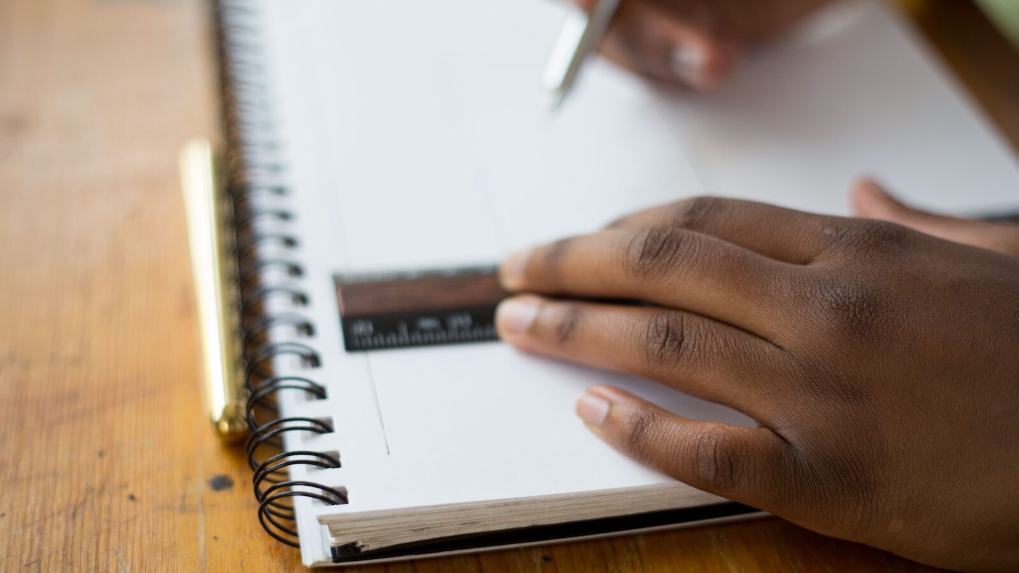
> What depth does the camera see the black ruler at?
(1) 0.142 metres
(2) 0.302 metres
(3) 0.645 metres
2
